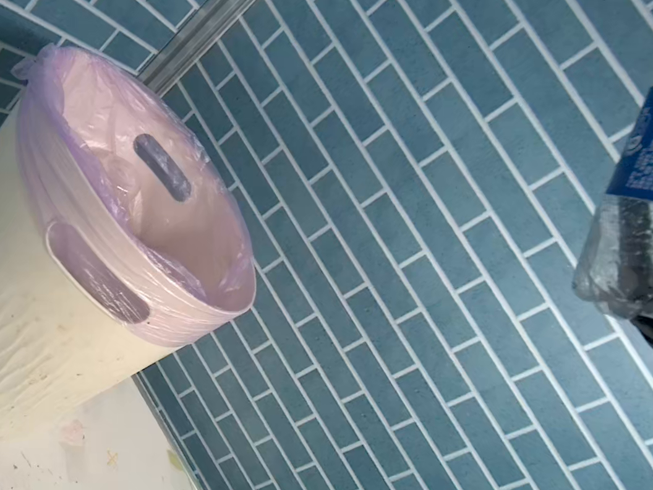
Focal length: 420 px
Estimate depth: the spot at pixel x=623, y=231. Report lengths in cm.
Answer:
25.0 cm
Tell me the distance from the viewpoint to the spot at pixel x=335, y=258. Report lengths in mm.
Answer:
630 mm
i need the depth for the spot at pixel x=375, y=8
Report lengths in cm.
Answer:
60.2 cm
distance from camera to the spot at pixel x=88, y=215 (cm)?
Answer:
24.3 cm
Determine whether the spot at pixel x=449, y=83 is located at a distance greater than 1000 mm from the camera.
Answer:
no
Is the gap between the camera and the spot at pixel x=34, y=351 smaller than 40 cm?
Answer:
yes
